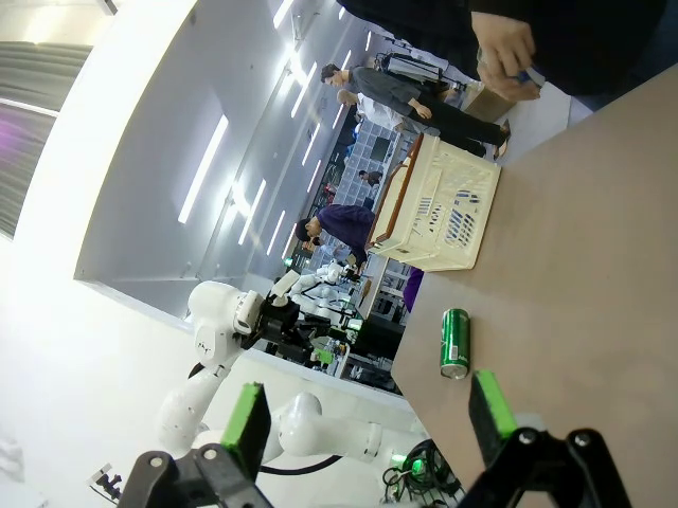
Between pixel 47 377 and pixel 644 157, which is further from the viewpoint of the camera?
pixel 47 377

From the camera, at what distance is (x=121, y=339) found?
1.375 meters

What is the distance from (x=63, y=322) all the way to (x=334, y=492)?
1.312 meters

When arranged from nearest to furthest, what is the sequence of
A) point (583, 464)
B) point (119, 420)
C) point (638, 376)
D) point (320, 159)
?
point (583, 464)
point (638, 376)
point (119, 420)
point (320, 159)

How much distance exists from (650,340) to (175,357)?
1.441 meters

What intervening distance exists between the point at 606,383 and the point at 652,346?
7.4cm

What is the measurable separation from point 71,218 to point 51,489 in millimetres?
1358

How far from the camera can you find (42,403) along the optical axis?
1.329 meters

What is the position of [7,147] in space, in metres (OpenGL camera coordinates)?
(-2.297, 0.852, -1.953)

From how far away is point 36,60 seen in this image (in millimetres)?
2026

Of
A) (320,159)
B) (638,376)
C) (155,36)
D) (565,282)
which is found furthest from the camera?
(320,159)

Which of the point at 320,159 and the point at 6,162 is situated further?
the point at 320,159

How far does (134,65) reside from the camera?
5.684 ft

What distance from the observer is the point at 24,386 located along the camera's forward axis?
1336 mm

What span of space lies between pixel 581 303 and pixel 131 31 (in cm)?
246.4

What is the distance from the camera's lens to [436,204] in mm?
767

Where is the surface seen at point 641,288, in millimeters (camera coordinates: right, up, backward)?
(315, -22, -297)

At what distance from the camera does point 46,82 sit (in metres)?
2.010

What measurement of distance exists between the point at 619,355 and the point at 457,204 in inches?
20.47

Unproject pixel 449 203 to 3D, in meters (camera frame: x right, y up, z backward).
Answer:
(0.251, 0.131, -0.771)

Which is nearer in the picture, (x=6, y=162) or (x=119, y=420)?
(x=119, y=420)

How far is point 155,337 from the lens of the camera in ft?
4.517

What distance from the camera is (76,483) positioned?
4.217 ft
